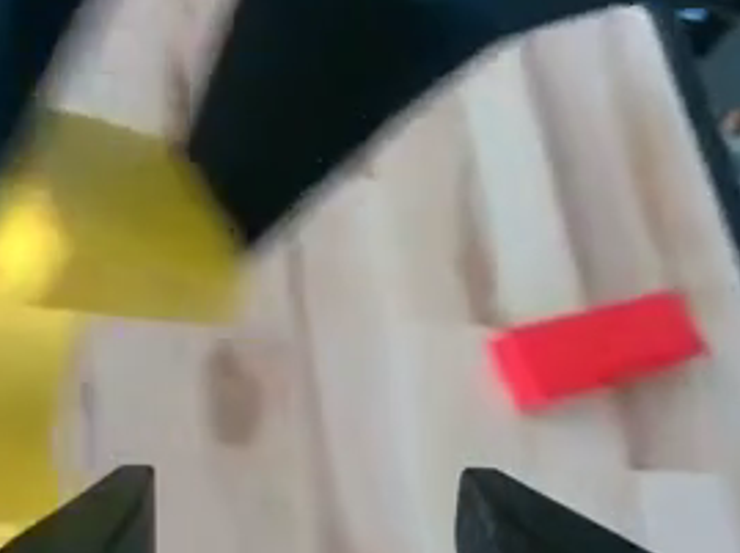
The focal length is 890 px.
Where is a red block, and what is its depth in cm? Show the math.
Position in the image: (584, 350)
Edge pixels: (585, 312), (607, 386)
Apparent size = sqrt((607 - 585)**2 + (386 - 312)**2) = 77 px
Real size ~ 3.0 cm
Depth = focal length * real size / apparent size = 890 * 3.0 / 77 = 34.7 cm
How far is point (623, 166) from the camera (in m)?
0.417
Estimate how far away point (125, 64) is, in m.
0.351
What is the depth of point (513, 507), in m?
0.094
